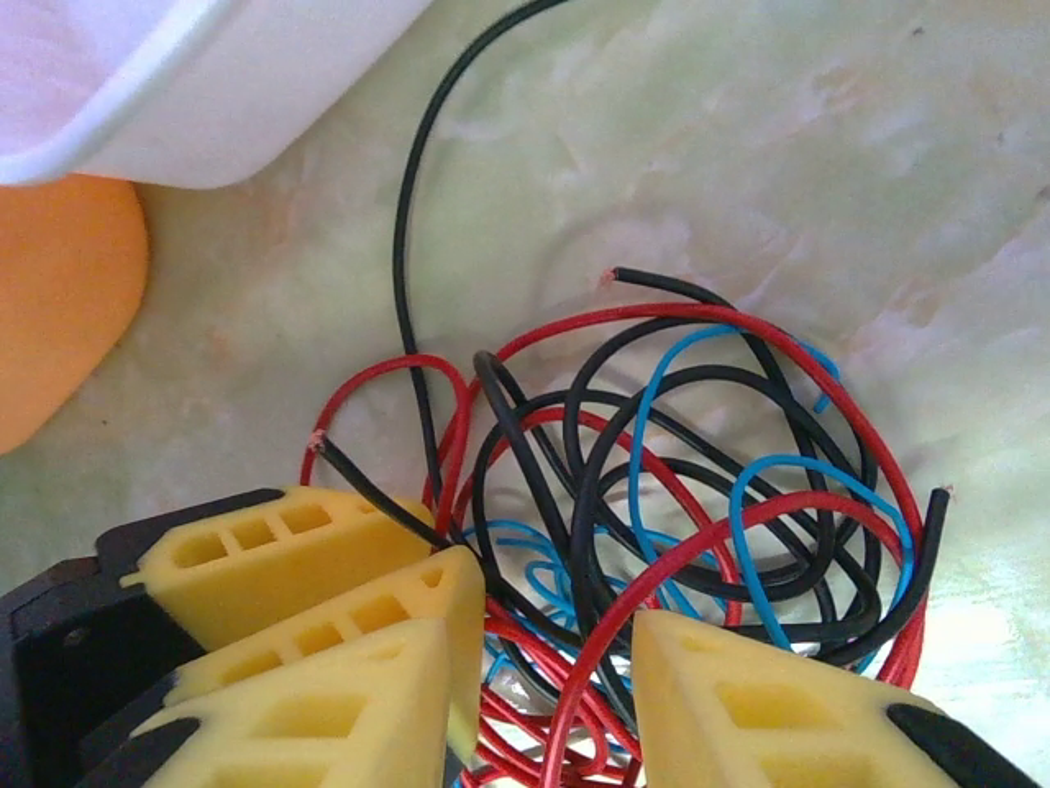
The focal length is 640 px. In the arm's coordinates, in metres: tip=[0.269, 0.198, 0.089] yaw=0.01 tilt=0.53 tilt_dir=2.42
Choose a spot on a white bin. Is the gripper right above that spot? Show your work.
White bin: pixel (158, 91)
Going straight down, the gripper lands at: (638, 535)
Gap right in the image: about -0.082 m
Gap up in the image: about 0.095 m
Image right, in the arm's axes = (cos(yaw), sin(yaw)) = (cos(0.01), sin(0.01)) = (1.000, 0.010)
Image up, in the arm's axes = (-sin(yaw), cos(yaw)) = (-0.010, 1.000)
Move = gap right * image right + gap up * image up = -0.082 * (1.000, 0.010) + 0.095 * (-0.010, 1.000) = (-0.083, 0.094) m
Goal = tip + move = (0.269, 0.198) + (-0.083, 0.094) = (0.186, 0.292) m
Distance to move = sqrt((-0.083)^2 + 0.094^2) = 0.125 m
Lined up (within 0.02 m)? 0.125 >= 0.02, so no
